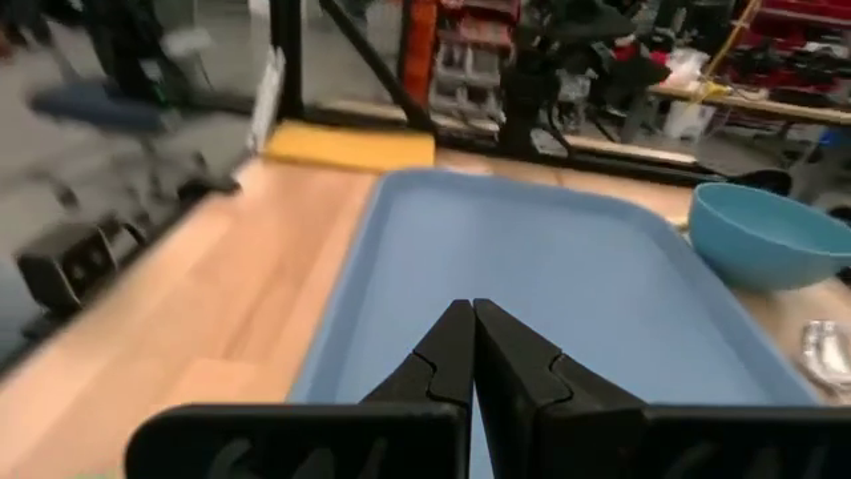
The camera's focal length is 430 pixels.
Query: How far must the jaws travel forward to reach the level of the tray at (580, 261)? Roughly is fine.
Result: approx. 32 centimetres
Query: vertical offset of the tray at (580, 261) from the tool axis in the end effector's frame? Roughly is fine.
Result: down: 12 centimetres
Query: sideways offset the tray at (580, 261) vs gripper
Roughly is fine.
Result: right: 15 centimetres
